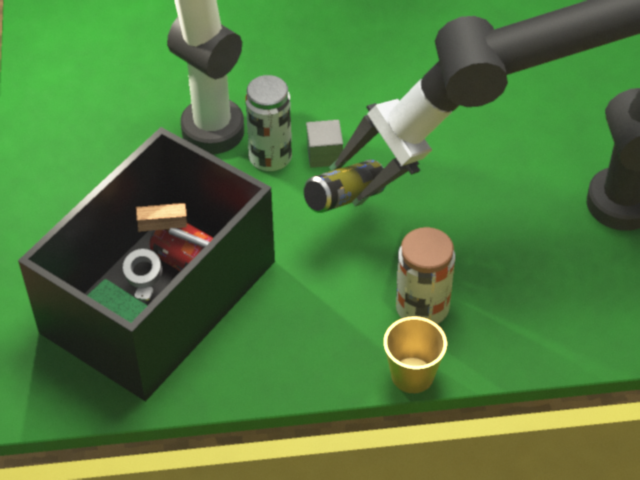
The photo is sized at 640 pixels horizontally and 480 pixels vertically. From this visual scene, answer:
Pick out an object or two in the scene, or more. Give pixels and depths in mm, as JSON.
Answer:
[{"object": "jar", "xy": [268, 123], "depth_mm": 2095}]

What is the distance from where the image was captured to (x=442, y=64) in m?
1.815

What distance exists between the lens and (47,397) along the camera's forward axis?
6.325 ft

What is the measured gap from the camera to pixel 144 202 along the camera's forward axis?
2.058 metres

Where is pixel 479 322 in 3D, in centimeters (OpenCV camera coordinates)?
(23.0, 11.9, 200.3)

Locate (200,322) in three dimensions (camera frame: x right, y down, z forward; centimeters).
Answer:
(-16.8, 11.6, 195.2)

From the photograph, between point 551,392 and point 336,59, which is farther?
point 336,59

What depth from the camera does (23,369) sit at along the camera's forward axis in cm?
195.7

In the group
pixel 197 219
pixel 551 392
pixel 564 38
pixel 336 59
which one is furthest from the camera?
pixel 336 59

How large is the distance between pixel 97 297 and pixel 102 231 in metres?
0.095

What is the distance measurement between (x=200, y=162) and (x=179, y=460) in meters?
0.683

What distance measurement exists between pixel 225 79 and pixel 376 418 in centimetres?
90.4

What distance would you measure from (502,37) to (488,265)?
15.90 inches

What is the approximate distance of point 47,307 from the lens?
1910 mm

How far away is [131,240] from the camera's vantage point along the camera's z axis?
2.078 meters

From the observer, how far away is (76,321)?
1.881 m

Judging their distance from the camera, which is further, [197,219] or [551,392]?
[197,219]

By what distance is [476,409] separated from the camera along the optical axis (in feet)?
9.086
